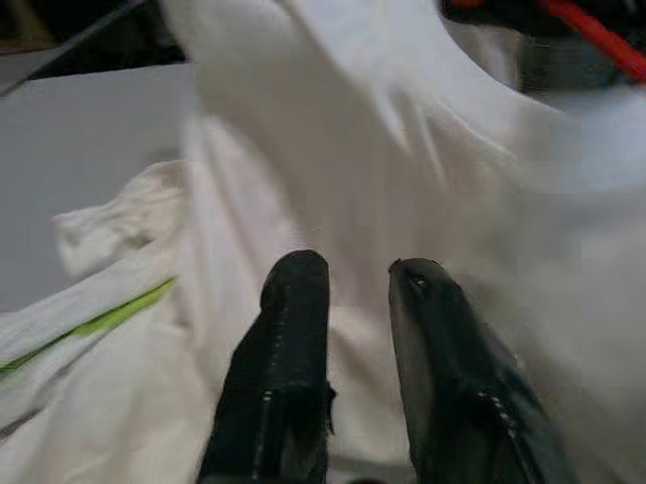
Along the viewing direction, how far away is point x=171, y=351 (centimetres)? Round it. 20 centimetres
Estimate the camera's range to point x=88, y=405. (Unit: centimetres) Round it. 18 centimetres
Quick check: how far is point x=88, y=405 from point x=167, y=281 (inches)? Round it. 3 inches
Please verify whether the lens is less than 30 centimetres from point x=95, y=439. yep
